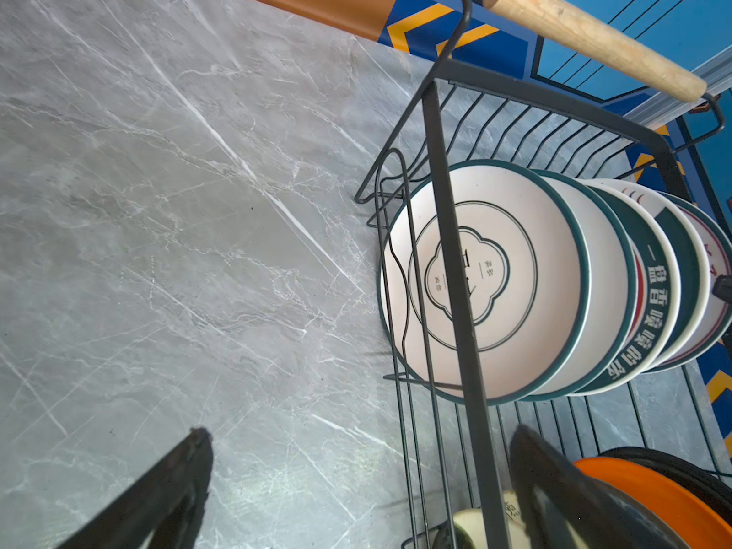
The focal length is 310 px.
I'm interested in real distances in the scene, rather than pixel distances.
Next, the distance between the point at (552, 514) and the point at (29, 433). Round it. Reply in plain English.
roughly 29cm

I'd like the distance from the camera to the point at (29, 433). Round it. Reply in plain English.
Approximately 19cm.

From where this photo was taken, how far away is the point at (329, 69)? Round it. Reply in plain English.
Roughly 37cm from the viewpoint.

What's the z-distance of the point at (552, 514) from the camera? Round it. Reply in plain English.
Roughly 8cm from the viewpoint.

